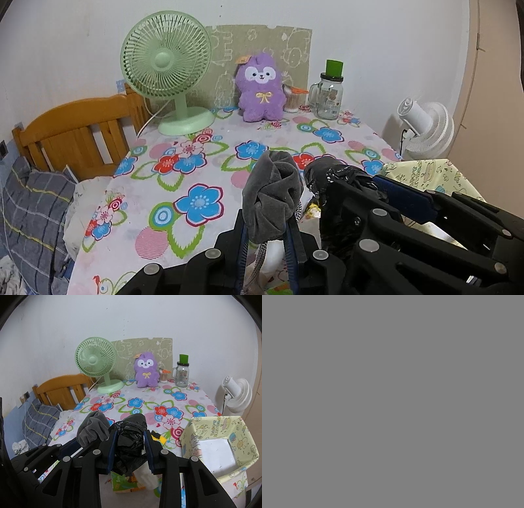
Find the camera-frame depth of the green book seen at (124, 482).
About 169 mm.

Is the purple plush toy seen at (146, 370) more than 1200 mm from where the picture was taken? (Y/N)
N

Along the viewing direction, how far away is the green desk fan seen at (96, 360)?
I'd estimate 412 mm.

